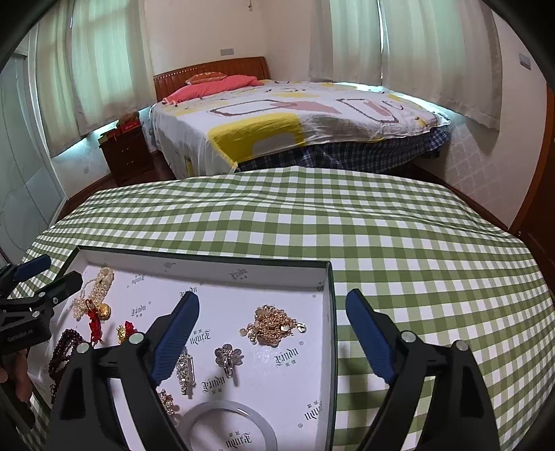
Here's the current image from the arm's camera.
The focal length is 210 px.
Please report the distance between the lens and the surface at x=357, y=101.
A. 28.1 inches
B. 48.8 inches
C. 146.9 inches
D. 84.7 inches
A. 28.1 inches
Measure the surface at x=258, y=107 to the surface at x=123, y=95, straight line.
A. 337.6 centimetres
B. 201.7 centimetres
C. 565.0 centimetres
B. 201.7 centimetres
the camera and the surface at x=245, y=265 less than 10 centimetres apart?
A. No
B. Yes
A. No
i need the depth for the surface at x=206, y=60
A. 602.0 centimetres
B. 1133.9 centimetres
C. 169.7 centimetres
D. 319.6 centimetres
C. 169.7 centimetres
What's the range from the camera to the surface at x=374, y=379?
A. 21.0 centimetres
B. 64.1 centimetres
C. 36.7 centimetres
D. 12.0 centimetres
D. 12.0 centimetres
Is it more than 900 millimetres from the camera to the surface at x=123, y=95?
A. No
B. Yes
B. Yes
